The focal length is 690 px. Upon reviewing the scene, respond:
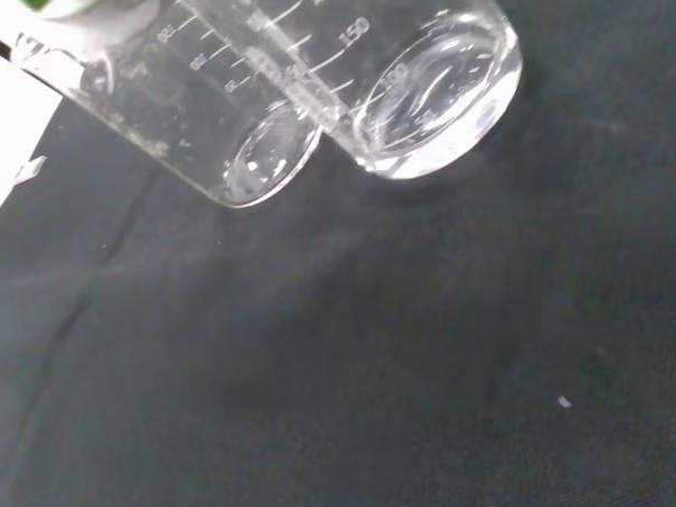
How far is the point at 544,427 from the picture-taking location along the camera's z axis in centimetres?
14.5

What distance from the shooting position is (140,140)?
25.1 centimetres

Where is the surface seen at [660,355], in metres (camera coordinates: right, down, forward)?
(0.064, 0.020, 0.137)

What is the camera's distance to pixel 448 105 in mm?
199

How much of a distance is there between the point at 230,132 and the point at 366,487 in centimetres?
15.3

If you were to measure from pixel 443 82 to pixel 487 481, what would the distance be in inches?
4.26

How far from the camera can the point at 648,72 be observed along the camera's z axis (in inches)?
7.01

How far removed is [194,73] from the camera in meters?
0.246

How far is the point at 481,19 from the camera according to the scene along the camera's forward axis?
0.197m

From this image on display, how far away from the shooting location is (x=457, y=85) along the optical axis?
0.197 m

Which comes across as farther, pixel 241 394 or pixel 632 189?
pixel 241 394

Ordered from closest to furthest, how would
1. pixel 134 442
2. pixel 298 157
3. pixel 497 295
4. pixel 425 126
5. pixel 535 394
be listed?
pixel 535 394 < pixel 497 295 < pixel 425 126 < pixel 134 442 < pixel 298 157

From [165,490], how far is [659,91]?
0.181 metres

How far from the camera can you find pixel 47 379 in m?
0.312

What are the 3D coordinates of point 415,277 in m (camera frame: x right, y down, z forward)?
(0.022, 0.007, 0.193)

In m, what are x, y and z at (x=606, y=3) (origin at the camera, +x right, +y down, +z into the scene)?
(0.078, -0.073, 0.202)

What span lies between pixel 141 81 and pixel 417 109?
0.100 metres

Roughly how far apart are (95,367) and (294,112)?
0.439 feet

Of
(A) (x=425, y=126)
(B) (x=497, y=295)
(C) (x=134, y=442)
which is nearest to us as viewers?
(B) (x=497, y=295)

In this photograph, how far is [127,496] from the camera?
22.7 centimetres

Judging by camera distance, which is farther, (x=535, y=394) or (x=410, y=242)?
(x=410, y=242)

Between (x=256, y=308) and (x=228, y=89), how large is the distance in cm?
8.4

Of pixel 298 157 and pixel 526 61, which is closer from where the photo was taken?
pixel 526 61
